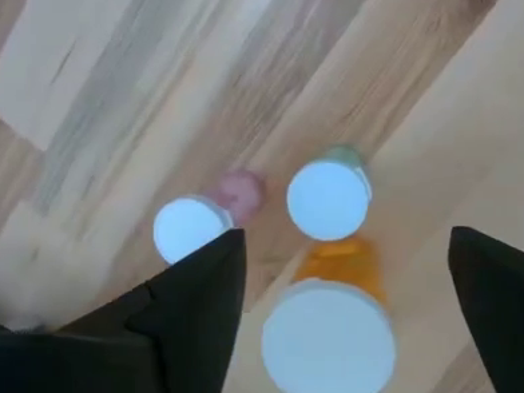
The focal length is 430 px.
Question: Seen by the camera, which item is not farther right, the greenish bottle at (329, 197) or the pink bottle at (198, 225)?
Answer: the pink bottle

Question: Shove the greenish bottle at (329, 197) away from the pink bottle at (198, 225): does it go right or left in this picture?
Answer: right

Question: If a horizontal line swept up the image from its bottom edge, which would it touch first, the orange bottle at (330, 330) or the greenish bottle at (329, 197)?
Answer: the orange bottle

